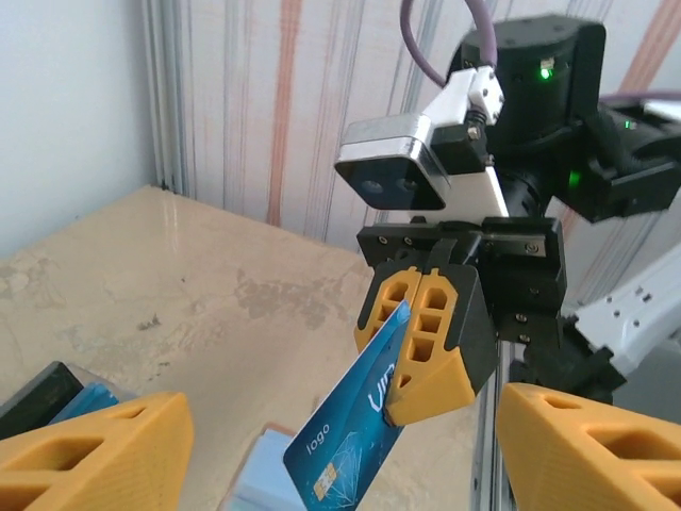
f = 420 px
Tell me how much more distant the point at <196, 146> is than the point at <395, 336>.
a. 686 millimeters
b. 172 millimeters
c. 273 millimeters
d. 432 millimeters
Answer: a
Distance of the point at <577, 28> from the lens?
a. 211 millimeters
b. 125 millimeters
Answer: a
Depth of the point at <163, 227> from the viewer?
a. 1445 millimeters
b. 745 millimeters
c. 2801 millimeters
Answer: b
